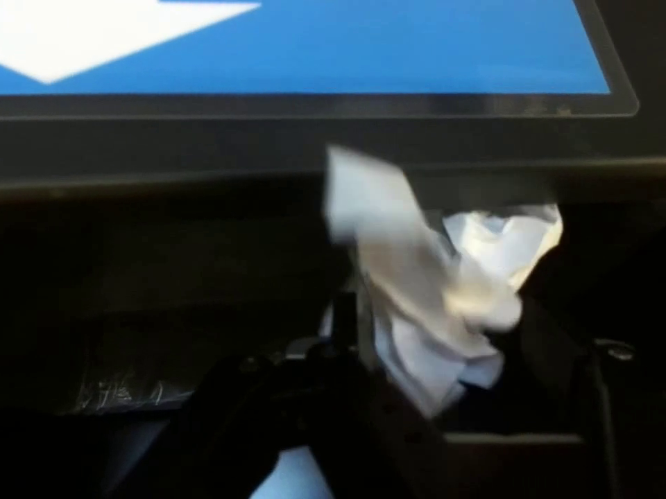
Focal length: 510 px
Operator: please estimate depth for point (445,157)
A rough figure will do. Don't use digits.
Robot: Twelve centimetres
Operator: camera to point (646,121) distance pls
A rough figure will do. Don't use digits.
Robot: Thirteen centimetres
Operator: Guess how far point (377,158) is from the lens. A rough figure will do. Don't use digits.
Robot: Twelve centimetres
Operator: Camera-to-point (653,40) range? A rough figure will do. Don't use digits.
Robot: Fifteen centimetres
